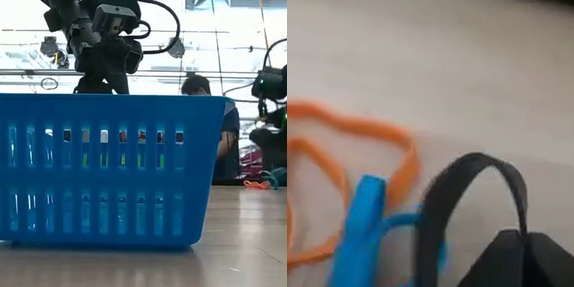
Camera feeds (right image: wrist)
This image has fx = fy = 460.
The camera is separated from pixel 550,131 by 6.5 inches.
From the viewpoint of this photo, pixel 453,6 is 7.0 inches away.
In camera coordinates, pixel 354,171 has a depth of 6.3 inches.
